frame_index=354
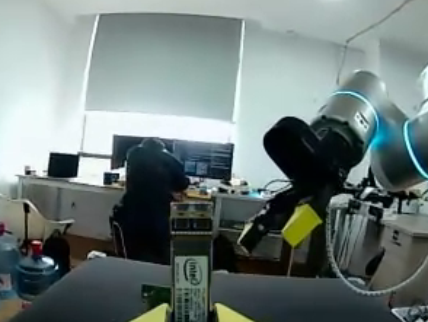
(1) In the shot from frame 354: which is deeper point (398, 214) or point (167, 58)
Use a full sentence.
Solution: Of point (398, 214) and point (167, 58), the one farther from the camera is point (167, 58).
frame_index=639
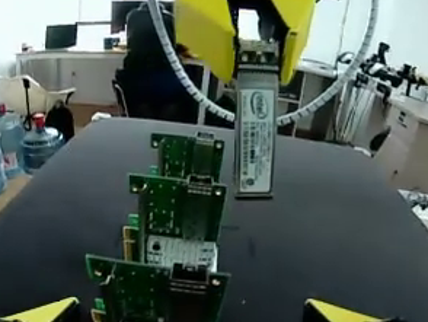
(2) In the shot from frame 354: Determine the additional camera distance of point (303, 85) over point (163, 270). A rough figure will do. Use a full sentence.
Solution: The camera's distance to point (303, 85) is greater than its distance to point (163, 270) by 2.4 meters.
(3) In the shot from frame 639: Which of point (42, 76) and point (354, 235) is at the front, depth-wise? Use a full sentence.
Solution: When point (42, 76) and point (354, 235) are compared by distance to the camera, the closer is point (354, 235).
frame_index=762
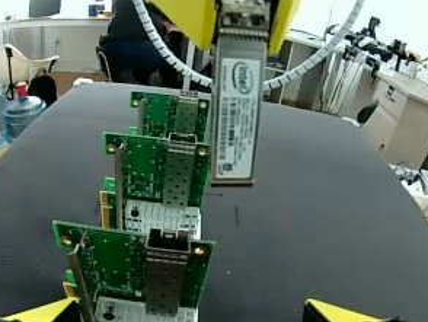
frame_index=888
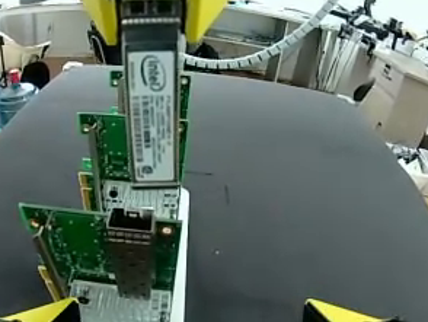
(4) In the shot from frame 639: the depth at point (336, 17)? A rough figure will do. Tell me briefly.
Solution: The camera's distance to point (336, 17) comes out to 2.7 meters.
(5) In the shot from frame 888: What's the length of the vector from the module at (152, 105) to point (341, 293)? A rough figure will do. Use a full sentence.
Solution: The distance separating the module at (152, 105) and point (341, 293) is roughly 0.3 meters.
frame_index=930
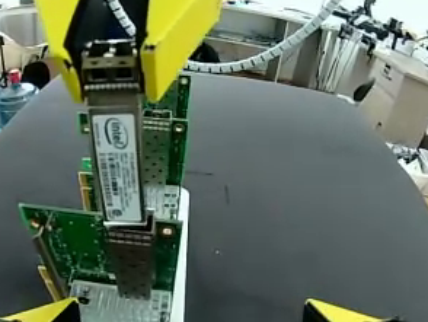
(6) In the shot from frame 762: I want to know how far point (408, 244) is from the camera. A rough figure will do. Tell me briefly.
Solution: In camera coordinates, point (408, 244) has a depth of 0.4 meters.
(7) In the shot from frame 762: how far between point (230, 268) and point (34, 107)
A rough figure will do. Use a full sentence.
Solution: The direct distance between point (230, 268) and point (34, 107) works out to 1.5 meters.
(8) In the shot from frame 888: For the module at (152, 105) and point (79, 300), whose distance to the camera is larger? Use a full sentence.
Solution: From the camera's viewpoint, the farther of the module at (152, 105) and point (79, 300) is point (79, 300).
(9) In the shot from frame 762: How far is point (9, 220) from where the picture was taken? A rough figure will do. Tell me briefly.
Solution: The range from the camera to point (9, 220) is 0.3 meters.
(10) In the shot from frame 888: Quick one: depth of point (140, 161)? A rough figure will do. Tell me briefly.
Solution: Point (140, 161) appears at a camera distance of 0.1 meters.
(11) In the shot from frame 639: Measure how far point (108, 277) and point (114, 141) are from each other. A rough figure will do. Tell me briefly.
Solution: The distance from point (108, 277) to point (114, 141) is 0.5 meters.
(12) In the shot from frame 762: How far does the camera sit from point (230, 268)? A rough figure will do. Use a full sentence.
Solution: By my estimate, point (230, 268) is 0.3 meters from the camera.
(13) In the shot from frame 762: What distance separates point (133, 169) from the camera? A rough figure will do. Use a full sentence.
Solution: From where the picture was taken, point (133, 169) is about 0.2 meters away.
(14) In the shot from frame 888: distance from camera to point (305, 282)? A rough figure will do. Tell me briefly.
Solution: The distance from the camera to point (305, 282) is 0.3 meters.
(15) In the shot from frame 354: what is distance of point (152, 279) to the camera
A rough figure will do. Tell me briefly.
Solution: The camera is separated from point (152, 279) by 0.6 meters.
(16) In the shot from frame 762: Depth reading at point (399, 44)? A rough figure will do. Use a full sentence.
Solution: From where the picture was taken, point (399, 44) is about 1.8 meters away.
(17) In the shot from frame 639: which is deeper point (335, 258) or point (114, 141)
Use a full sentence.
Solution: Of point (335, 258) and point (114, 141), the camera is farther from point (114, 141).
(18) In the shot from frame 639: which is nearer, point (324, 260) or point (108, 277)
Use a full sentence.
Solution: Comparing how far point (324, 260) and point (108, 277) are from the camera, the nearer is point (108, 277).
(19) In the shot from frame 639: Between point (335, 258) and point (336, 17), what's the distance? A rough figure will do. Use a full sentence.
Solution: A straight line from point (335, 258) to point (336, 17) would be 3.0 meters long.
